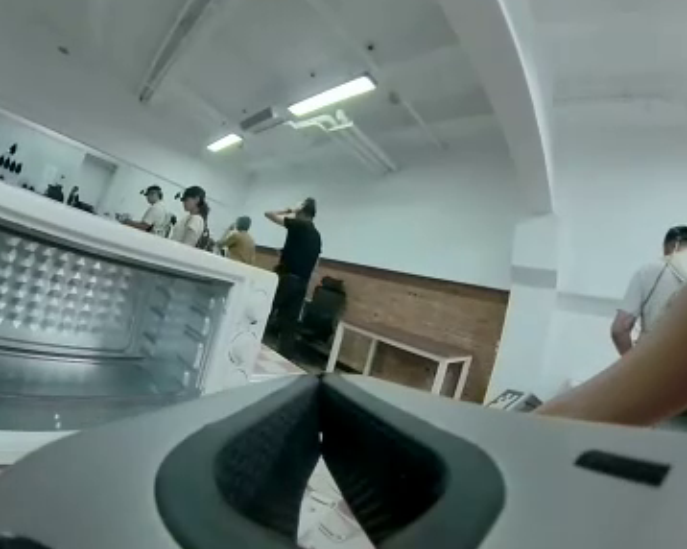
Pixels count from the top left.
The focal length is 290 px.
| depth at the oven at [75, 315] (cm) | 39.9 |
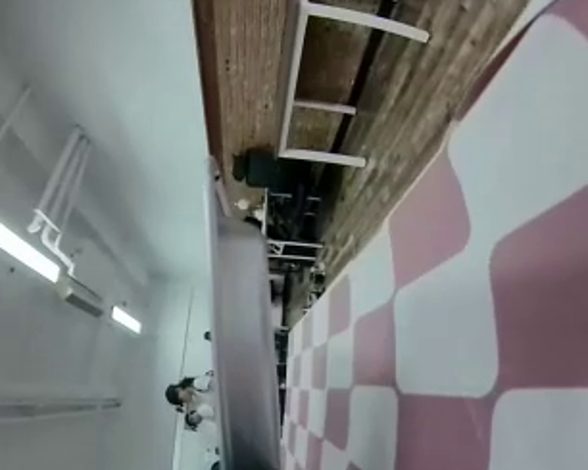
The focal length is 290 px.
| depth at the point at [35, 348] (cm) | 253.4 |
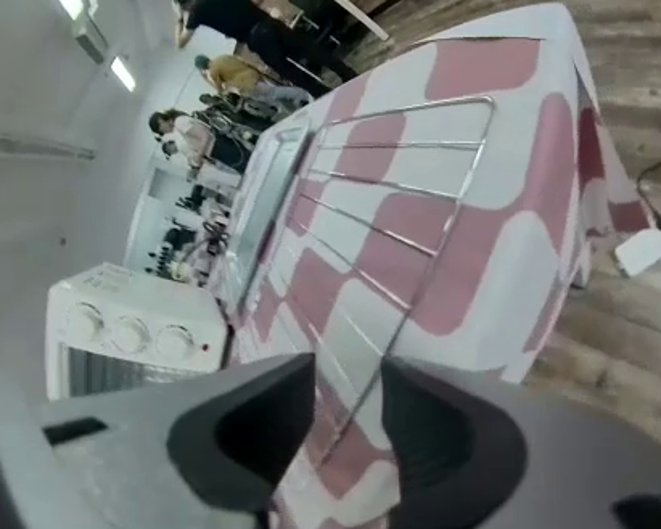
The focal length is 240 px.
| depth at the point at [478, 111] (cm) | 10.5 |
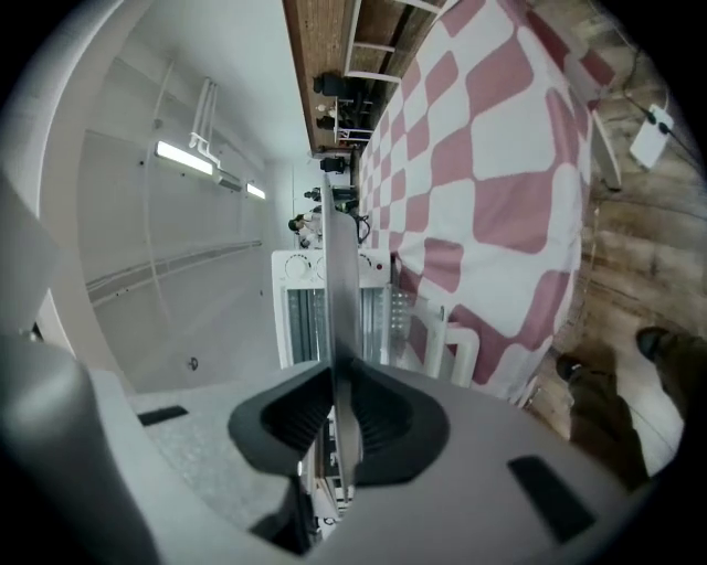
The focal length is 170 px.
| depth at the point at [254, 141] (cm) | 339.0 |
